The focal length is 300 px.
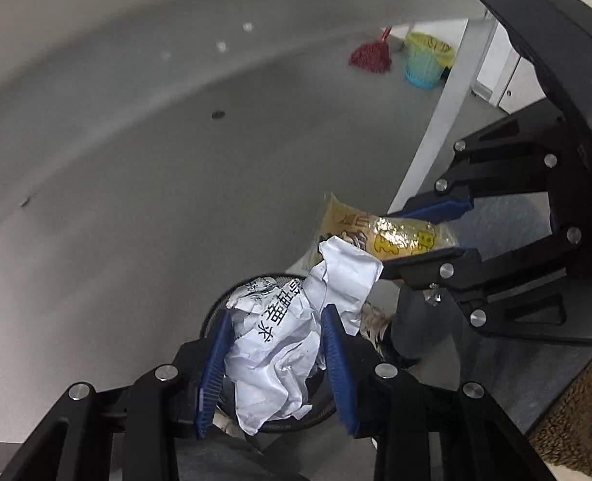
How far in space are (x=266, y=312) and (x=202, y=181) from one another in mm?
980

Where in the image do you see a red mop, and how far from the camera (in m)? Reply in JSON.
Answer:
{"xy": [369, 56], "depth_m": 1.421}

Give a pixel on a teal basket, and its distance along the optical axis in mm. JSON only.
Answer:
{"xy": [425, 63], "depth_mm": 1238}

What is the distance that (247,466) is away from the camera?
17.3 centimetres

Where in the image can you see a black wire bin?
[296, 424]

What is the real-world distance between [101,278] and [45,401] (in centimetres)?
46.8

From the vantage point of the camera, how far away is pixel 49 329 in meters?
0.693

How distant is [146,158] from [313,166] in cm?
65.7

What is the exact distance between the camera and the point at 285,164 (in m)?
1.065

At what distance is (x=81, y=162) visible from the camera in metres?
1.035

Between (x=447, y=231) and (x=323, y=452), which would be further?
(x=323, y=452)

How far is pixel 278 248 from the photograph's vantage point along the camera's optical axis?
907 mm

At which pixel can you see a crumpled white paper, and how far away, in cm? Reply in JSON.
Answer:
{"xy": [277, 354], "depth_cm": 11.2}

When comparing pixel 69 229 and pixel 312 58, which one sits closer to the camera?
pixel 69 229

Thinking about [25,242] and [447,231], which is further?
[25,242]

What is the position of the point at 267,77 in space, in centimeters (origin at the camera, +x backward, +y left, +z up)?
(-135.0, 13.5, 82.1)

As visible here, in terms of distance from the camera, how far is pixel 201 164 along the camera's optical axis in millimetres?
1051

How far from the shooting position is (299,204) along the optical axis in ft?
3.236

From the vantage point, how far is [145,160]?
3.438 ft

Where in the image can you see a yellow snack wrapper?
(355, 223)

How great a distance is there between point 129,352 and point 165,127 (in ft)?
3.032

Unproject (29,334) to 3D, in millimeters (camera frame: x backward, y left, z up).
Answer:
(-664, 885, -320)
